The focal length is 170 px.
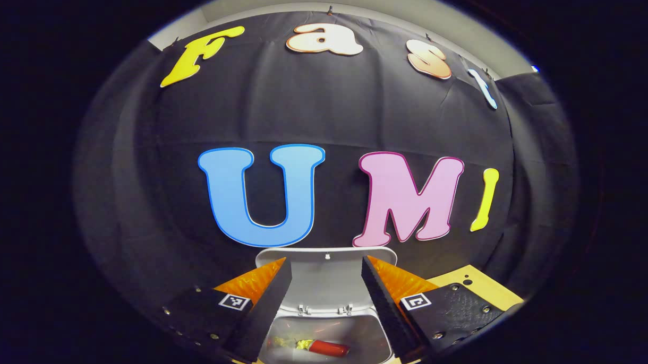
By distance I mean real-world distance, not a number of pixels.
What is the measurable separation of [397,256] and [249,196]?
1.628ft

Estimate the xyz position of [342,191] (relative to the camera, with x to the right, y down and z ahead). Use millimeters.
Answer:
(48, 28, 427)

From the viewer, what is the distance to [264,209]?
1.354ft

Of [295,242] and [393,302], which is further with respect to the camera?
[295,242]

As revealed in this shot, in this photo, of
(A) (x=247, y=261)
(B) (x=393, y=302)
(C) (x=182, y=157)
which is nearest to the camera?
(B) (x=393, y=302)

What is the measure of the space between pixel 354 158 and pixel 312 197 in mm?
152

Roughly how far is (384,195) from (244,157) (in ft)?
1.226

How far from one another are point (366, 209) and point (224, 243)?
436 millimetres

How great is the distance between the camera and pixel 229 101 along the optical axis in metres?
0.360

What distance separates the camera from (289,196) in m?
0.410

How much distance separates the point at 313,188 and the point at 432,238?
44.3 cm

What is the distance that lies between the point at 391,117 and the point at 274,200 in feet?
1.300

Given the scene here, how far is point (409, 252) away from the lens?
470mm

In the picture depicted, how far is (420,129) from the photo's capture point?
40.9 centimetres

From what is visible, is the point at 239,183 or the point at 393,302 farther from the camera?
the point at 239,183

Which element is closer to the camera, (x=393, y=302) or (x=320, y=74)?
(x=393, y=302)

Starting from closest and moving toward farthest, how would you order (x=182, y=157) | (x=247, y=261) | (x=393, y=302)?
(x=393, y=302) → (x=182, y=157) → (x=247, y=261)

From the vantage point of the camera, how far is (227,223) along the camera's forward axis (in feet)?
1.324

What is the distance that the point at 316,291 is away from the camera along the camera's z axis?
0.690 feet

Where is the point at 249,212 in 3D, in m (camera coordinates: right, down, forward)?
(-0.198, 0.091, 0.412)

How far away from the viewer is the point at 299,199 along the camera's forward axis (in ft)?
1.356

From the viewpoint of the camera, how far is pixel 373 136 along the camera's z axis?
0.408 meters

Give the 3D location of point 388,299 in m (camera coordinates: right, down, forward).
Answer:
(0.037, 0.077, 0.070)
